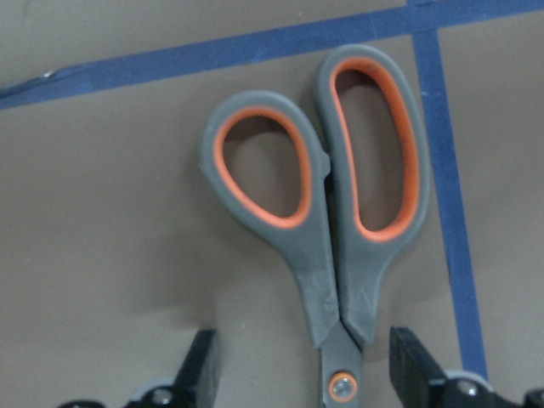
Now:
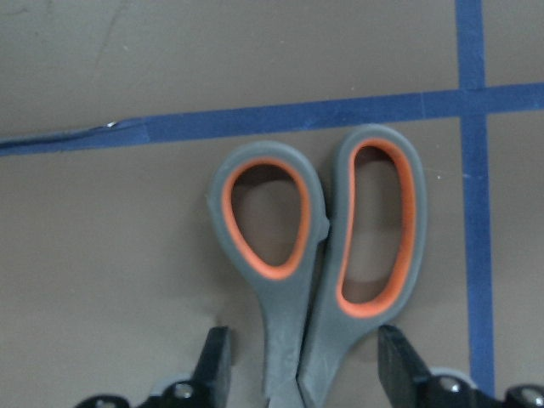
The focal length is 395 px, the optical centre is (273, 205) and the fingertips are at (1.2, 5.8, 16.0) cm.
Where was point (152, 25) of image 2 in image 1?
out of view
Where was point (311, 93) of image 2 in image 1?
[258, 23]
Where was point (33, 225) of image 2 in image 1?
out of view
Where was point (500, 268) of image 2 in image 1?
[468, 182]
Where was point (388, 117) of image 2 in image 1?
[339, 41]
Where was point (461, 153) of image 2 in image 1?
[417, 71]
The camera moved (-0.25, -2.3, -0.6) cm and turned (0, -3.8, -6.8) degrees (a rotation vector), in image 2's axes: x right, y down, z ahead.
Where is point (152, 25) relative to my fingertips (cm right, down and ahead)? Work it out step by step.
Match in image 1: out of view, so can't triangulate
Depth ~ 14.2 cm
Right of the camera = (x - centre x) * depth / focal length = (152 - 273) * 14.2 / 395 = -4.3 cm
Down from the camera = (y - centre y) * depth / focal length = (25 - 205) * 14.2 / 395 = -6.5 cm
Offset = (right, down, depth) - fingertips = (-4.3, -6.5, 14.2) - (1.2, 5.8, 16.0) = (-5.5, -12.3, -1.8) cm
Between the fingers? no
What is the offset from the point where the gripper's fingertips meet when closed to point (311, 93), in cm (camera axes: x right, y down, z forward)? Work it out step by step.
Match in image 1: (258, 23)
Lens distortion: small
Corrected for the turn = (258, 23) rotated by (0, 3.8, 6.8) degrees = (306, 24)
Shift in y = 24 - 93 = -69 px
Pixels from centre = 24 - 205 = -181 px
Depth = (focal length * move down - pixels from centre * move ahead) / shift = (395 * (-2.3) - (-181) * (-0.6)) / (-69) = (-908.5 - 108.6) / (-69) = -1017.1 / (-69) = 14.7 cm
Right of the camera = (x - centre x) * depth / focal length = (311 - 273) * 14.7 / 395 = 1.4 cm
Down from the camera = (y - centre y) * depth / focal length = (93 - 205) * 14.7 / 395 = -4.2 cm
Offset = (right, down, depth) - fingertips = (1.4, -4.2, 14.7) - (1.2, 5.8, 16.0) = (0.2, -10.0, -1.3) cm
Between the fingers? no
